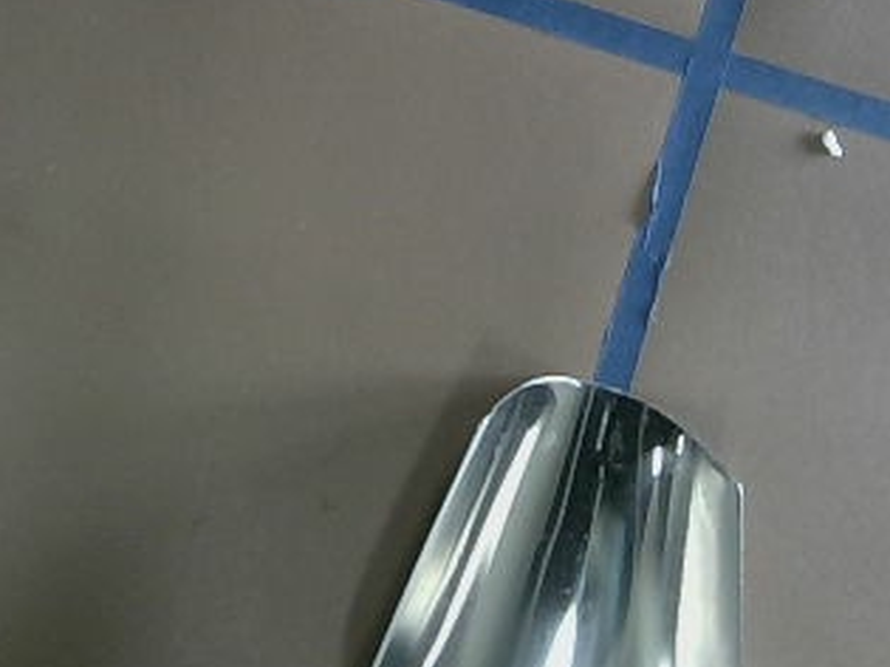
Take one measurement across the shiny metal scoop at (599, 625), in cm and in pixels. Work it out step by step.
Actual size ≈ 9.1 cm
Endpoints: (391, 622), (739, 627)
Size in pixels = sqrt((739 - 391)^2 + (627 - 622)^2) = 348 px
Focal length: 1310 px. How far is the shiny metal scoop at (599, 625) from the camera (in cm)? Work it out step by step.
Depth = focal length * actual size / size in pixels = 1310 * 9.1 / 348 = 34.3 cm
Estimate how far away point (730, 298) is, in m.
0.348
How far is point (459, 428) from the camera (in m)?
0.339
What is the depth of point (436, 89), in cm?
33.7
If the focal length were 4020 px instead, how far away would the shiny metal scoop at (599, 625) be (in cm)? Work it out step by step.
Depth = focal length * actual size / size in pixels = 4020 * 9.1 / 348 = 105.1 cm
